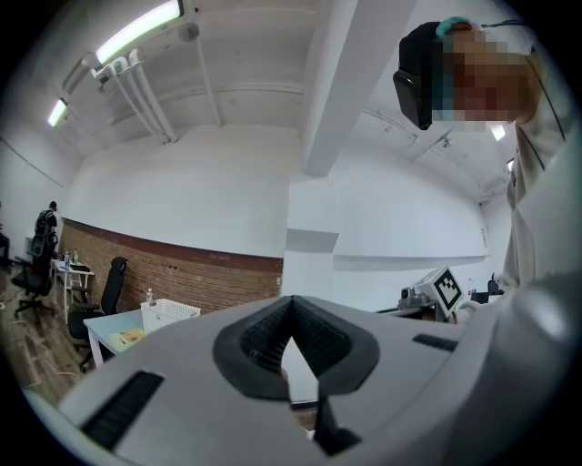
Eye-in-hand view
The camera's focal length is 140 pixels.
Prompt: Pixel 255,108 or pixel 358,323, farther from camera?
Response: pixel 255,108

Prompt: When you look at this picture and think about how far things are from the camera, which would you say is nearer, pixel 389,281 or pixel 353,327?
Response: pixel 353,327

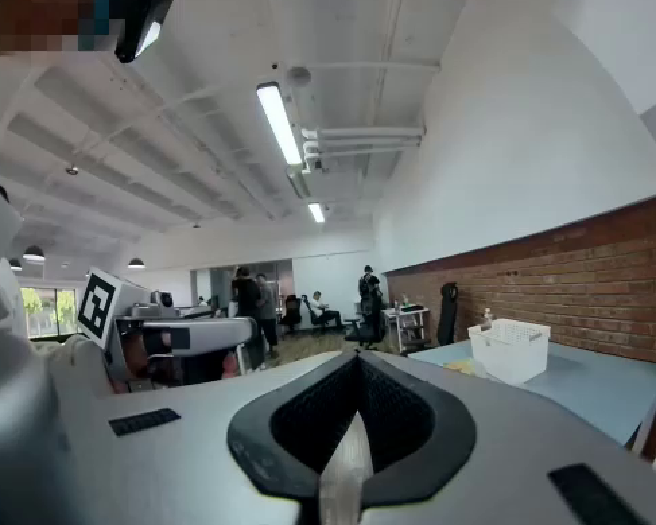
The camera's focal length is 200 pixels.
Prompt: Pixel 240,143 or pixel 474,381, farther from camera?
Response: pixel 240,143

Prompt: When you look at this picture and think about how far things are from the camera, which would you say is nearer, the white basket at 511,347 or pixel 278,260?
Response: white basket at 511,347

